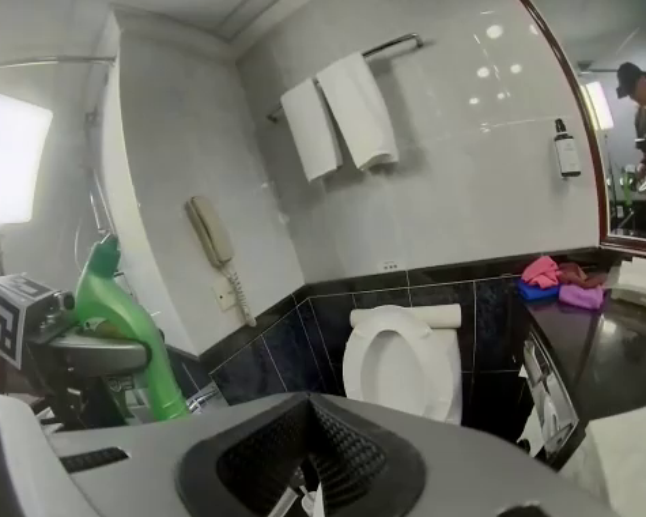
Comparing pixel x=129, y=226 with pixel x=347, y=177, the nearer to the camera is pixel x=129, y=226.
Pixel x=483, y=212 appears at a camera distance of 22.2 inches.
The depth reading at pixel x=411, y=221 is 26.7 inches.
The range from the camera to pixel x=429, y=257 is 26.7 inches.
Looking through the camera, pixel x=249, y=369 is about 23.8 inches away.
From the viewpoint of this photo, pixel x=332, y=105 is 24.0 inches away.
